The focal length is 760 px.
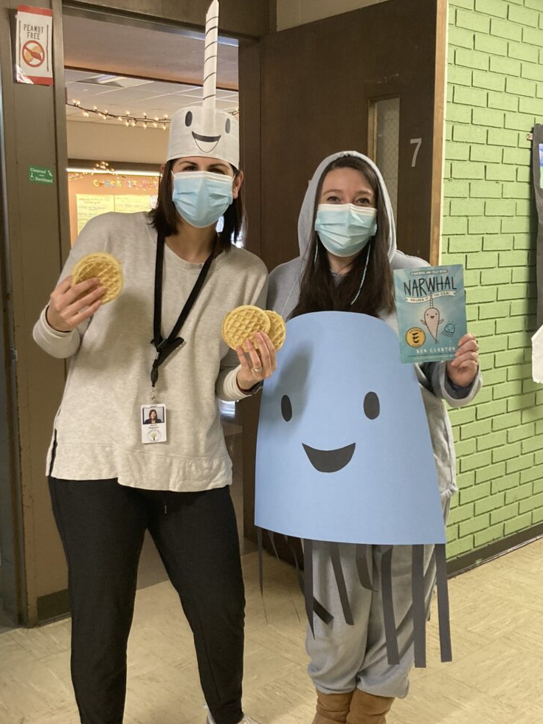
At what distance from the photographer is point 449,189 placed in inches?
120

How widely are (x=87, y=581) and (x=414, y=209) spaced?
1.59m

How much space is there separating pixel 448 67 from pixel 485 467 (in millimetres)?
1720

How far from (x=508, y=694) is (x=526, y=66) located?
254cm

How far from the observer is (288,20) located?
3187 millimetres

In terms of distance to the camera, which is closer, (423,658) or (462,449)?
(423,658)

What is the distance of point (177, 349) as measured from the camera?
1754 mm

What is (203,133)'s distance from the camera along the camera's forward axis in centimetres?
173

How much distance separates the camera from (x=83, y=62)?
242 inches

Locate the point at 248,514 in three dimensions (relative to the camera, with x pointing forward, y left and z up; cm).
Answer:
(364, 11, -73)

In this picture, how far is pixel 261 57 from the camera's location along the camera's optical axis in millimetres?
3206

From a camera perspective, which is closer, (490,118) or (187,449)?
(187,449)

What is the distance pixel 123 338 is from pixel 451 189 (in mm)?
1824

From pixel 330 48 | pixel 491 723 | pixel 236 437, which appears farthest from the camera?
pixel 236 437

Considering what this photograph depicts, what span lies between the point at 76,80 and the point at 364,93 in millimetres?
4884

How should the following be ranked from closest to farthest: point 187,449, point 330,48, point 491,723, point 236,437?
point 187,449 → point 491,723 → point 330,48 → point 236,437

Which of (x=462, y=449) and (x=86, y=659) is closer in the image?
(x=86, y=659)

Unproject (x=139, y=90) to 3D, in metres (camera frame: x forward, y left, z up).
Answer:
(7.37, 1.28, 2.65)

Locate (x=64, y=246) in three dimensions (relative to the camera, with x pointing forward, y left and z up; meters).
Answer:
(2.79, 0.76, 0.42)

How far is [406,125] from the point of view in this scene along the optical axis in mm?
2553

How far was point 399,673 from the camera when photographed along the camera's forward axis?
1.94 metres

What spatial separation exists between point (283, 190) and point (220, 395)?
1.57 m

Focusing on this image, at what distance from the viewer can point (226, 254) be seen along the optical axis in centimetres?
184
